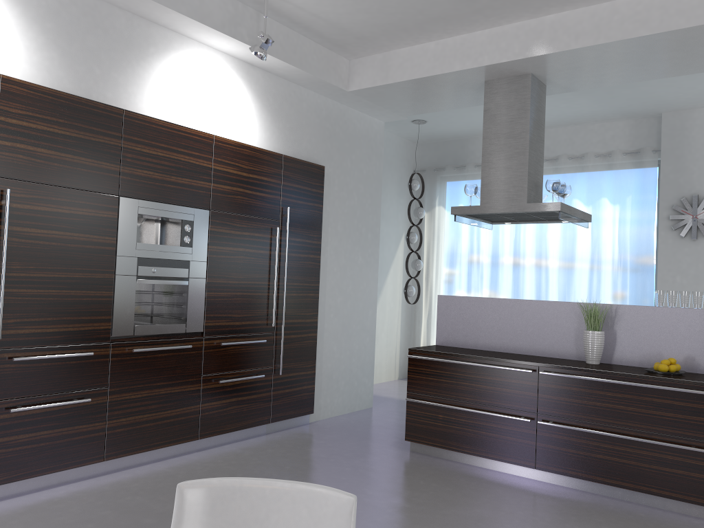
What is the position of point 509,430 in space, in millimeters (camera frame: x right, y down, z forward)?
(1169, 1236, 4518)

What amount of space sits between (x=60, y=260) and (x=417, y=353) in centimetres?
276

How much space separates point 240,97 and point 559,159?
447cm

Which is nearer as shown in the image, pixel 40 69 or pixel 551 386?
pixel 40 69

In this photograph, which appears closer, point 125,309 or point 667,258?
point 125,309

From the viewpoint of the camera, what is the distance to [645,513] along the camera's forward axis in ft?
12.7

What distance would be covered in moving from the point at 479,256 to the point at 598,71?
3.75 metres

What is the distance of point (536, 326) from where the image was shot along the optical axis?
4915 mm

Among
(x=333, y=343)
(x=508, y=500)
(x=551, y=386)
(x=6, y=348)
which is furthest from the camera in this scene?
(x=333, y=343)

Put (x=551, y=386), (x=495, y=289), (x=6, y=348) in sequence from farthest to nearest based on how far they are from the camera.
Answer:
(x=495, y=289) → (x=551, y=386) → (x=6, y=348)

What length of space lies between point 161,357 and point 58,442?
34.9 inches

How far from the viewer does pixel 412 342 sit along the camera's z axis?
9.02 meters

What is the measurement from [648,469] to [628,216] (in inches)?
162

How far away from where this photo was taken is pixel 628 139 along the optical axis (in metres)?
7.41

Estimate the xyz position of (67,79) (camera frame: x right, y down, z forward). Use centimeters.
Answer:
(-183, -119, 392)

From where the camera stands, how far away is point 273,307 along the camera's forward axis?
17.5 ft

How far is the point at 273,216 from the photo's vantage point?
539cm

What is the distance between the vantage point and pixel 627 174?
24.2 ft

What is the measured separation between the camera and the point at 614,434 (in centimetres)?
405

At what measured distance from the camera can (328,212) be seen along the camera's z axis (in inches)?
240

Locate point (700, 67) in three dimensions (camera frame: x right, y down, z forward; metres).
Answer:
(2.76, -1.56, 4.84)

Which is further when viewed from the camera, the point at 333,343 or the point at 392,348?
the point at 392,348

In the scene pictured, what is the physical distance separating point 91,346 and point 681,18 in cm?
454
